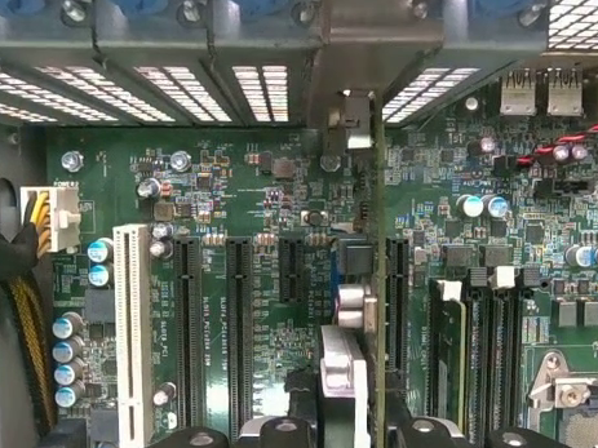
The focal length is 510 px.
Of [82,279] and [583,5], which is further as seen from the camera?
[82,279]

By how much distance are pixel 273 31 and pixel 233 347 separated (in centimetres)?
14.2

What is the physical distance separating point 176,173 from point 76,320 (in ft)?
0.229

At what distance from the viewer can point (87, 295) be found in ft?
0.650

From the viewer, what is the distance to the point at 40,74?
112 mm

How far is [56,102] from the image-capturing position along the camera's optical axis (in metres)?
0.149

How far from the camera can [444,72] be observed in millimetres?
111

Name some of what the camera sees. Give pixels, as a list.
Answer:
- gpu (376, 340)

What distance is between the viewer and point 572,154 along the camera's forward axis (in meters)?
0.190

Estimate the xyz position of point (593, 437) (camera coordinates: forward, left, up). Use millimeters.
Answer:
(207, -124, -89)

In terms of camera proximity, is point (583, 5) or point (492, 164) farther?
point (492, 164)

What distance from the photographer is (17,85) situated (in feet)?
0.411

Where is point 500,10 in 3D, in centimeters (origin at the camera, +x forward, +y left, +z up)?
(8.8, -3.5, 3.7)

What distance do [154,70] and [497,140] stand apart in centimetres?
14.4

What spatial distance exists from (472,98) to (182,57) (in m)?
0.125

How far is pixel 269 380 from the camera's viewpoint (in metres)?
0.205

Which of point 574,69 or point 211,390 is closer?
point 574,69

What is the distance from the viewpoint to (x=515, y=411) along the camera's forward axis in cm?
20.6
